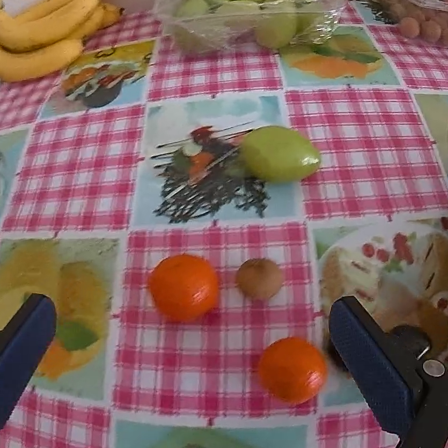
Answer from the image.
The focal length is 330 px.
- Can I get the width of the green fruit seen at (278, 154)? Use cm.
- 3.8 centimetres.
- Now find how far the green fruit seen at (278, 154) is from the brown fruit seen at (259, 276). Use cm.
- 7.9 centimetres.
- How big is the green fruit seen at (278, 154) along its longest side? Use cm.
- 5.4 centimetres.
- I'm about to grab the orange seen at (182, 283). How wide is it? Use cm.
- 3.9 centimetres.
